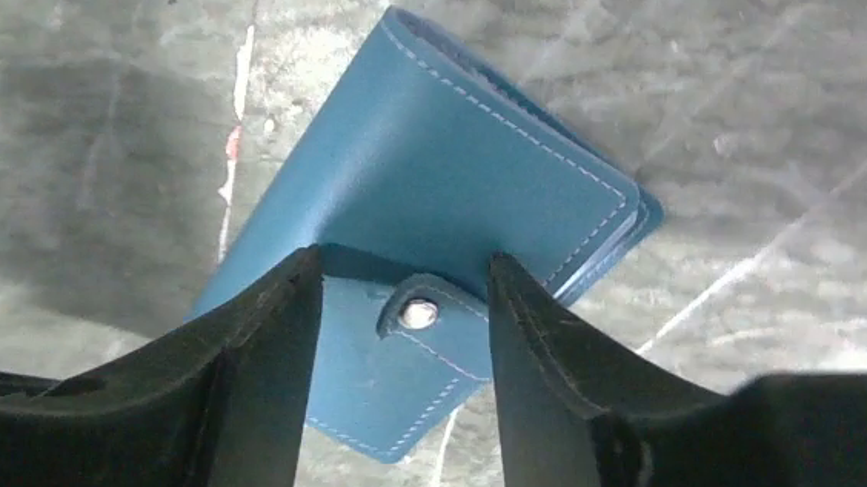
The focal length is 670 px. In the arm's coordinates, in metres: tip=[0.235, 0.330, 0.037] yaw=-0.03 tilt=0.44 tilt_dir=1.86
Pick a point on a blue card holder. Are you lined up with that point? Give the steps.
Blue card holder: pixel (437, 174)
Spot straight below the gripper: (402, 261)
Gap right in the image ~ 0.007 m
Gap up in the image ~ 0.022 m
Image right, in the arm's axes = (cos(yaw), sin(yaw)) = (cos(-0.03), sin(-0.03)) = (1.000, -0.030)
Image up, in the arm's axes = (-sin(yaw), cos(yaw)) = (0.030, 1.000)
Move = gap right * image right + gap up * image up = 0.007 * (1.000, -0.030) + 0.022 * (0.030, 1.000) = (0.008, 0.022) m
Goal = tip + move = (0.235, 0.330) + (0.008, 0.022) = (0.243, 0.352) m
Distance to move = sqrt(0.008**2 + 0.022**2) = 0.023 m
Lined up (within 0.02 m)? 0.023 >= 0.02, so no
